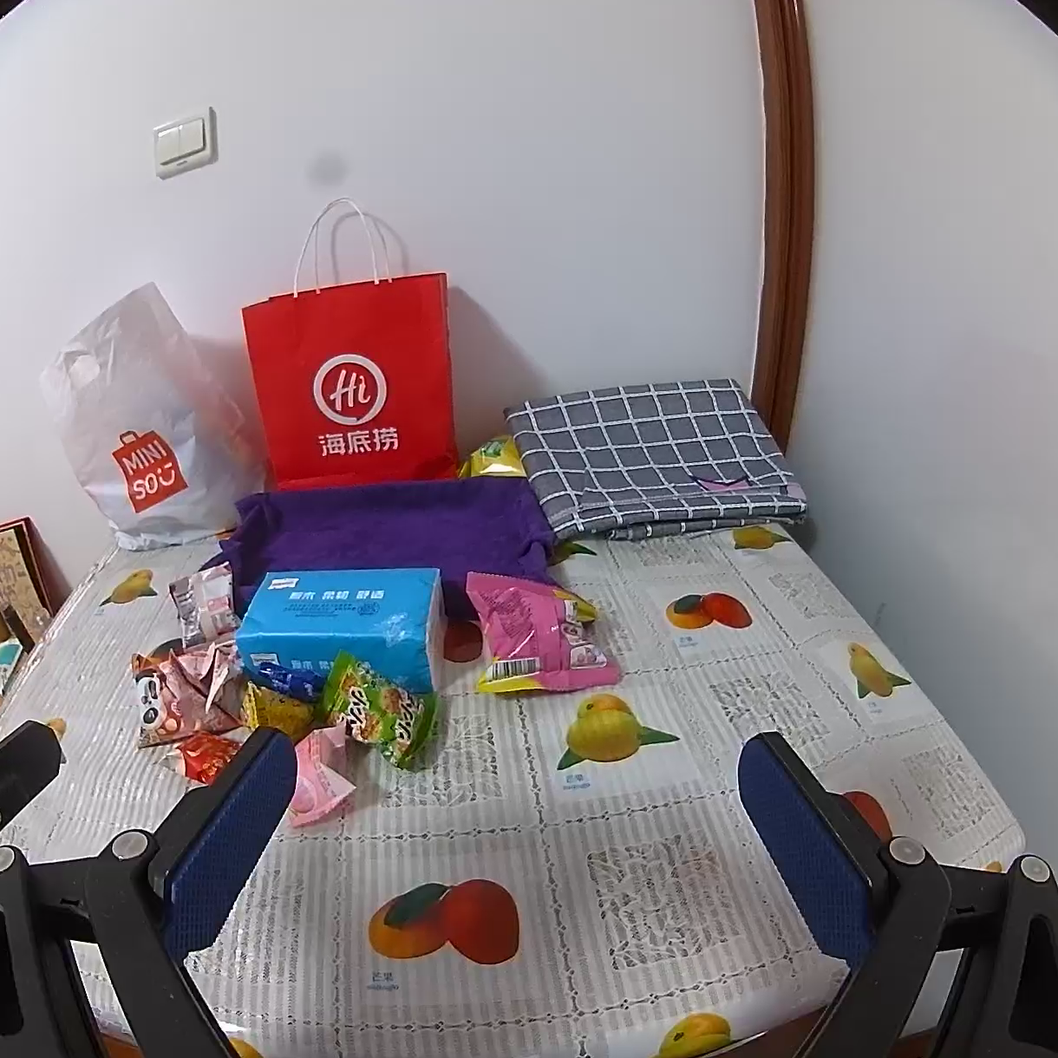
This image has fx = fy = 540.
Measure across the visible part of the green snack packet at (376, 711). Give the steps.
True size ≈ 7.8 cm
Edge pixels: (324, 686), (427, 736)
Apparent size = √((427 - 324)² + (736 - 686)²) = 114 px
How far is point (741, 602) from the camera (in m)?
0.478
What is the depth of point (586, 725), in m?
0.368
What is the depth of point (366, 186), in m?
0.504
